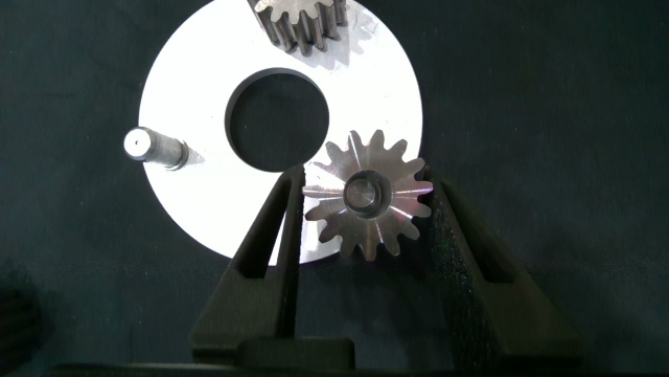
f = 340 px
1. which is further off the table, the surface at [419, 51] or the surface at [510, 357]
The surface at [510, 357]
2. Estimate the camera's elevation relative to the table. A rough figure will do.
7 in
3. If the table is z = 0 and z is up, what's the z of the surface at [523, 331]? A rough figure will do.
4 in
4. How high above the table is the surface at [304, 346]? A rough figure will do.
4 in
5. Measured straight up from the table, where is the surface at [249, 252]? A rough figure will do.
3 in
